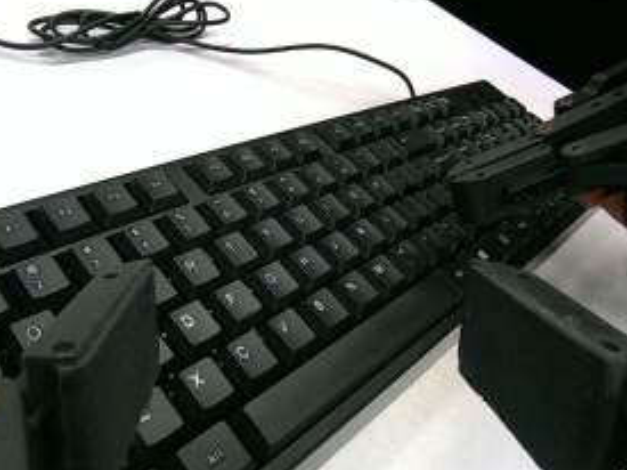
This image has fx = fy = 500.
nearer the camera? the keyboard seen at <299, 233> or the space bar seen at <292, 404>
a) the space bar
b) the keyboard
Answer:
a) the space bar
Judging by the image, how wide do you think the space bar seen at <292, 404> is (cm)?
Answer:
1.6 centimeters
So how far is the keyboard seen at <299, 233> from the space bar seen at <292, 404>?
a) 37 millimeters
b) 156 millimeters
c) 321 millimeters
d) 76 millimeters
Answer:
d) 76 millimeters
